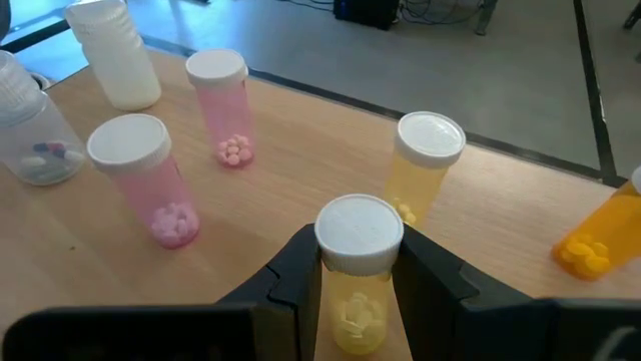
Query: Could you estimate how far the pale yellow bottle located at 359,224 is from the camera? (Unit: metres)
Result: about 0.093 metres
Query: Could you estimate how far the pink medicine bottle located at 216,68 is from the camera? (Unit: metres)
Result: about 0.146 metres
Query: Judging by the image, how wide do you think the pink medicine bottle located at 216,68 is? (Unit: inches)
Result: about 0.9 inches
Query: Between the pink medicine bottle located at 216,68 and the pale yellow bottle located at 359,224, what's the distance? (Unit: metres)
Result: about 0.101 metres
